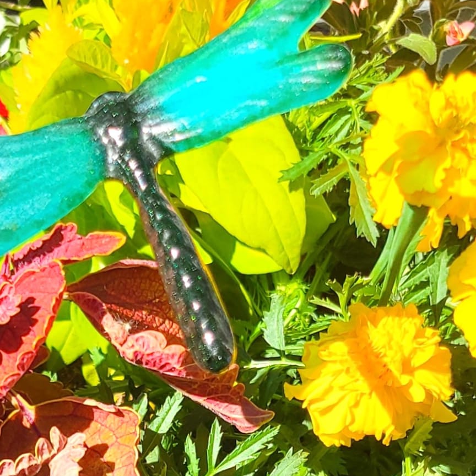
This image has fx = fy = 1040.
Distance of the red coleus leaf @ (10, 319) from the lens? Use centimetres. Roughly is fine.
30 cm.

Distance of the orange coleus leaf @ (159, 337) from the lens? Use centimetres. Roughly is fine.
31 cm.

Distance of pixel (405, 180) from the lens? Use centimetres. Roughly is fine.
31 cm.

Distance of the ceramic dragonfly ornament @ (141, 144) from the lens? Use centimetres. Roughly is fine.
31 cm.

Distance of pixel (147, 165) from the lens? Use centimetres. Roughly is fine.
30 cm.

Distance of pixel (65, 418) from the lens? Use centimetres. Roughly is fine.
33 cm.

